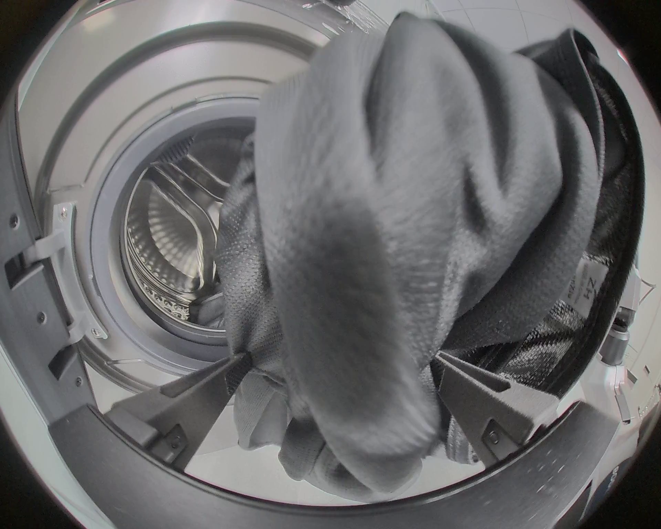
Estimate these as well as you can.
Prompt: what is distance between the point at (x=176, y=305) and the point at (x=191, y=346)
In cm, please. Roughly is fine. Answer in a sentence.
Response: Taking depth into account, the point at (x=176, y=305) and the point at (x=191, y=346) are 25 centimeters apart.

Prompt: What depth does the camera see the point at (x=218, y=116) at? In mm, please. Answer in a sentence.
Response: The point at (x=218, y=116) appears at a camera distance of 98 millimeters.

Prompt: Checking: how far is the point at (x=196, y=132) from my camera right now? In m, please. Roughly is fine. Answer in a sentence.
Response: The distance between the lens and the point at (x=196, y=132) is 0.10 meters.

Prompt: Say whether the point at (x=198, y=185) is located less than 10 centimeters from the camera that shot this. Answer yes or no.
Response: No.

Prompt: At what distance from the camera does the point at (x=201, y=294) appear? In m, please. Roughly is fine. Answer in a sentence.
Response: Relative to the camera, the point at (x=201, y=294) sits at a depth of 0.41 meters.

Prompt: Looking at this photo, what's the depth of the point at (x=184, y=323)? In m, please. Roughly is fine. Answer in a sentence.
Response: In camera coordinates, the point at (x=184, y=323) has a depth of 0.21 meters.

